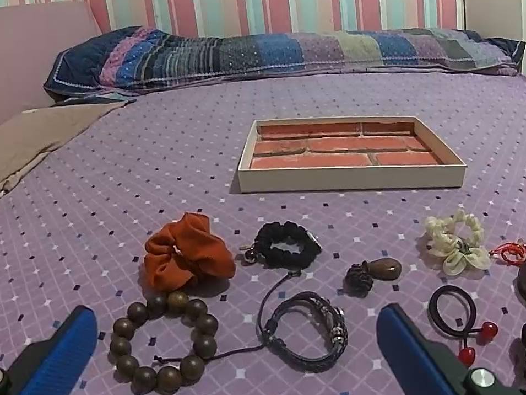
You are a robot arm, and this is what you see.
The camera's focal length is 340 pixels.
<question>If the camera pans right, does the orange scrunchie at (183, 253) leave the frame earlier or later than whatever is at the centre right now?</question>
<answer>earlier</answer>
<question>Hit the patchwork pillow at (118, 64) from its left side, as seen in the image: would it move toward the picture's middle?</question>
<answer>yes</answer>
<question>Of left or right, which half of the picture lacks the part of the patchwork pillow at (118, 64)?</question>
<answer>right</answer>
